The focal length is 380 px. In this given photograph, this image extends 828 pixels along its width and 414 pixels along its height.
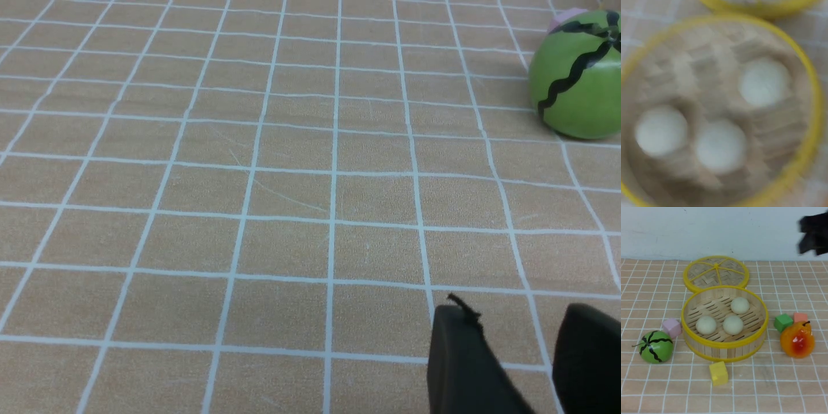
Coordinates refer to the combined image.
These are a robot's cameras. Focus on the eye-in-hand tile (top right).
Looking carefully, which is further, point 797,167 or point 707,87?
point 707,87

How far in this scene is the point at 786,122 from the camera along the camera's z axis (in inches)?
14.57

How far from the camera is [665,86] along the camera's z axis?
0.43 metres

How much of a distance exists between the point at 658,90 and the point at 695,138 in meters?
0.07

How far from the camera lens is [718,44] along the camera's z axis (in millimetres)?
423

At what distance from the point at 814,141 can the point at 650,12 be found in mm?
297

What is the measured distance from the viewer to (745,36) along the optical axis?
405mm

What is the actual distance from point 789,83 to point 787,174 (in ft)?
0.29

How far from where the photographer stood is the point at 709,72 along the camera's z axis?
424 millimetres

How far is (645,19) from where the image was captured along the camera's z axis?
1.677ft

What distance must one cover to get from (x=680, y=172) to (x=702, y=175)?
0.02 meters

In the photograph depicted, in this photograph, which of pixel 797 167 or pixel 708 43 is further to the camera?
pixel 708 43

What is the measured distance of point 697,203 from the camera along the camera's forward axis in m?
0.38

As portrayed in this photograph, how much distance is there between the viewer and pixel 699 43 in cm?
42.7

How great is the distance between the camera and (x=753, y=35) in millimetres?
399

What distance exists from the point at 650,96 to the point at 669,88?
0.077 feet

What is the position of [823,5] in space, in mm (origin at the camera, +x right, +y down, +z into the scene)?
(111, -110, 417)

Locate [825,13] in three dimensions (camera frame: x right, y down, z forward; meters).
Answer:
(0.112, -0.101, 0.413)

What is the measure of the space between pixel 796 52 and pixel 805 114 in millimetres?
62

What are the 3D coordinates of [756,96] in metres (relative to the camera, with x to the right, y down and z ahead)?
(0.031, -0.007, 0.367)
